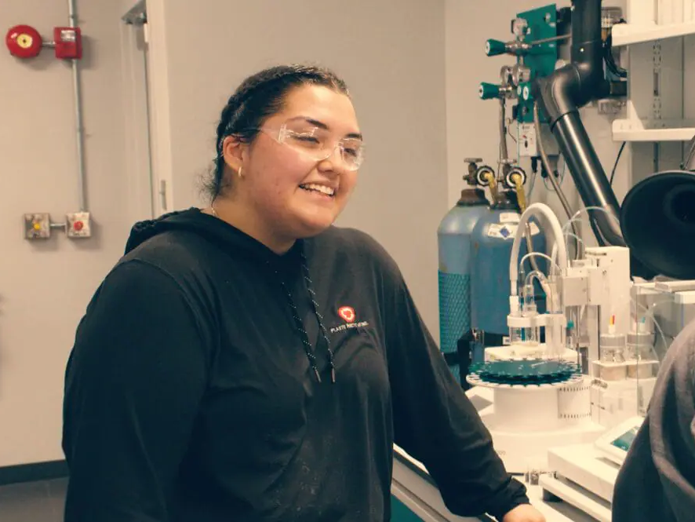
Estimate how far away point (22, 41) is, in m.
3.986
